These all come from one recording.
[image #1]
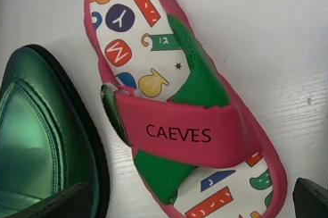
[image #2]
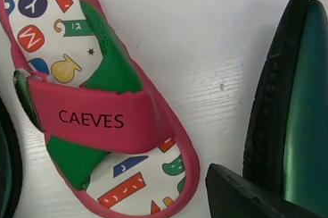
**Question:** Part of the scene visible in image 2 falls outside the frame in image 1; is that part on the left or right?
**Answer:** Right.

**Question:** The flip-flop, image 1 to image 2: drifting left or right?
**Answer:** Left.

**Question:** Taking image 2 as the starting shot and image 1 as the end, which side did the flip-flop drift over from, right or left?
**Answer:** Left.

